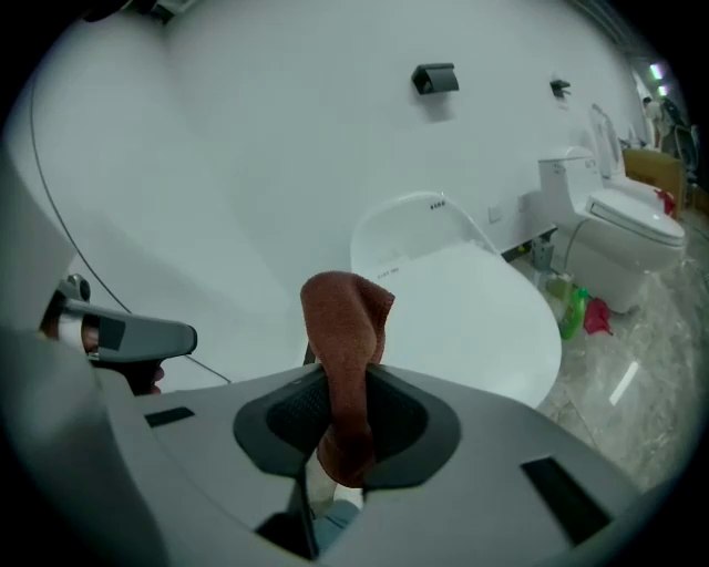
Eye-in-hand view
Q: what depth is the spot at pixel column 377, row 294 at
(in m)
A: 0.112 m
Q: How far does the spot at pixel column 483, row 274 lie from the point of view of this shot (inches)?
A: 12.4 in
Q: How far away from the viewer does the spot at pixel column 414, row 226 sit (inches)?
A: 18.6 in
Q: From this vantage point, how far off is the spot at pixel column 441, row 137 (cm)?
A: 56.1 cm
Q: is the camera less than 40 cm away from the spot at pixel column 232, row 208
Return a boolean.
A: False
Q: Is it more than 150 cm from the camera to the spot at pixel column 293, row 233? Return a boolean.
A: False
